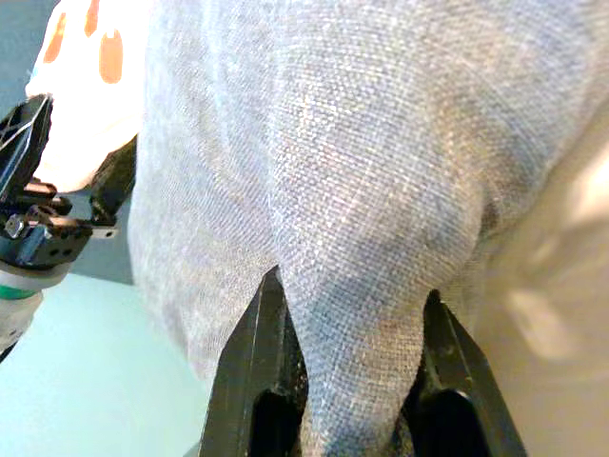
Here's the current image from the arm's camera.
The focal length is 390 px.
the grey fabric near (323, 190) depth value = 6.2 centimeters
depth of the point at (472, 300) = 11.2 centimeters
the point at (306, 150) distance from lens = 6.4 centimeters
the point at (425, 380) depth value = 6.2 centimeters
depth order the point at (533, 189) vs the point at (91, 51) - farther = the point at (91, 51)
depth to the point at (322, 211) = 6.2 centimeters
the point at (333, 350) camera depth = 6.1 centimeters
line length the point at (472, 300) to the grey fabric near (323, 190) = 7.4 centimeters
